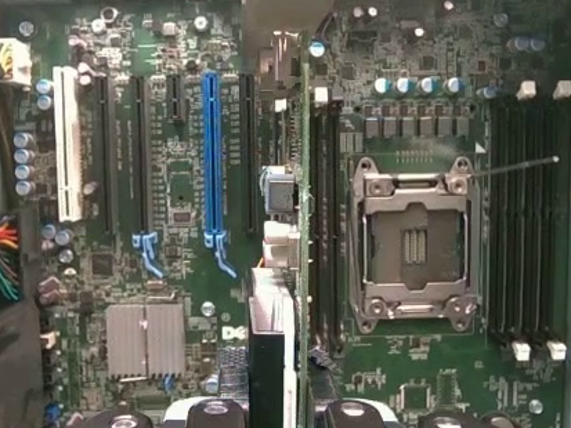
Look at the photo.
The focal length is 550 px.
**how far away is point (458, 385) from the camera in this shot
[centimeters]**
33.5 cm or so.

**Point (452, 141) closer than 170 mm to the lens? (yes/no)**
no

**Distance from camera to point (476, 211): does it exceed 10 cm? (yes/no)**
yes

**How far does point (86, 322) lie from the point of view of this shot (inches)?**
Somewhere near 12.4 in.

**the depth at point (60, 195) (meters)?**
0.296 m from the camera.

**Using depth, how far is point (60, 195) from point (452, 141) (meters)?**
It's about 0.225 m.

